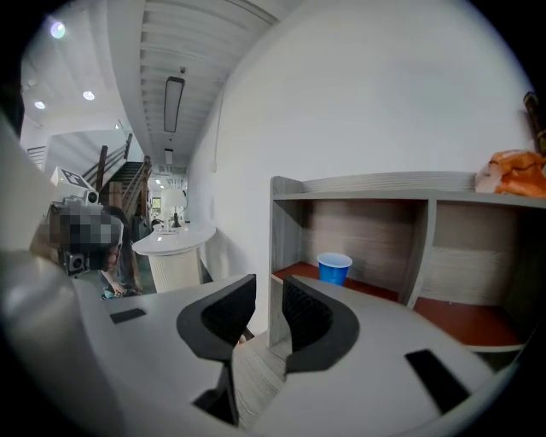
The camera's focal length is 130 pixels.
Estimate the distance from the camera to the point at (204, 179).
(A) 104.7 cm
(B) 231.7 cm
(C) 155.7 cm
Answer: C
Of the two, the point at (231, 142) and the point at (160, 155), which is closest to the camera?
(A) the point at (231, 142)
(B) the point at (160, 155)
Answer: A
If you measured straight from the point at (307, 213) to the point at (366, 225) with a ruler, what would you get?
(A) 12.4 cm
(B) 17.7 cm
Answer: B
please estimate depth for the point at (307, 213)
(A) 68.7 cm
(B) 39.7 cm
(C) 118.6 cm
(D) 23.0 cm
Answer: B
